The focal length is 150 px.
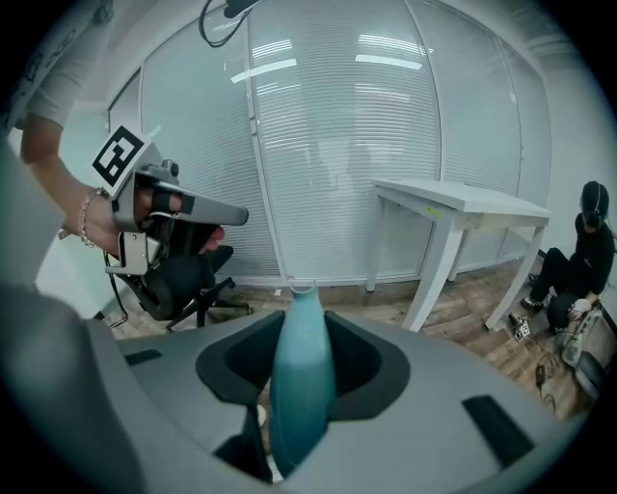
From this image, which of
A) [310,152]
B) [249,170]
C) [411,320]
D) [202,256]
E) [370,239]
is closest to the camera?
[411,320]

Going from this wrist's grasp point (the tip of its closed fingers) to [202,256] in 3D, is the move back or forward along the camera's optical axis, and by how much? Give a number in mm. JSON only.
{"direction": "forward", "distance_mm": 512}

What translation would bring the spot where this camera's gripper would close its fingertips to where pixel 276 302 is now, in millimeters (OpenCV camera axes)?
(-227, 381, 913)

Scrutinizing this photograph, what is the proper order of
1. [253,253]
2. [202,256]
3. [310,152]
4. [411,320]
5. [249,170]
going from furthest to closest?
1. [253,253]
2. [249,170]
3. [310,152]
4. [202,256]
5. [411,320]

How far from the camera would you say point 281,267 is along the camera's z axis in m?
1.079

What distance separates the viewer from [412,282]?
3.261 feet

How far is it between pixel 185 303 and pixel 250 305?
50.8cm

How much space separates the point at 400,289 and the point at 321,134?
3.802ft

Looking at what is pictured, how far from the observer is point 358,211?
2.761 ft

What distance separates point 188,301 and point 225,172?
789 mm

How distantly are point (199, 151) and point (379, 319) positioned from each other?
1.604 m

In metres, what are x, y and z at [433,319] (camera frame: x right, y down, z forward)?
(0.787, 0.476, 0.679)

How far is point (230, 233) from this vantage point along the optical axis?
39.95 inches

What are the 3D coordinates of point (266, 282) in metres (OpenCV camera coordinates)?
(-0.346, 0.322, 1.173)

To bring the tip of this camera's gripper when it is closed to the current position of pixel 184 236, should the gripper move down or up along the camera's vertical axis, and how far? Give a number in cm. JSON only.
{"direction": "up", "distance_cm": 6.2}

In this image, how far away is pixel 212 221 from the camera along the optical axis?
0.467 ft

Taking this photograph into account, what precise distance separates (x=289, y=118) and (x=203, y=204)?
0.830 m

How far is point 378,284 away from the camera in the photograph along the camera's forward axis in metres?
1.046

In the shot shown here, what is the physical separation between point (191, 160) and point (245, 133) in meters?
0.465

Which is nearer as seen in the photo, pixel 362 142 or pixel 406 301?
pixel 362 142

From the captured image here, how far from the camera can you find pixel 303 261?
1053 millimetres

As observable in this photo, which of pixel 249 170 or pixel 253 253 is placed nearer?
pixel 249 170

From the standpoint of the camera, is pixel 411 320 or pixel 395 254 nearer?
pixel 411 320

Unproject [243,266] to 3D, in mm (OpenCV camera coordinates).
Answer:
(-543, 192, 1157)

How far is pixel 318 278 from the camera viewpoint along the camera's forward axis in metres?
1.105

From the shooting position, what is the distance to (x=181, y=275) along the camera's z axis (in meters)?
0.555

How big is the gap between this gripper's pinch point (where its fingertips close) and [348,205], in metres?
0.820
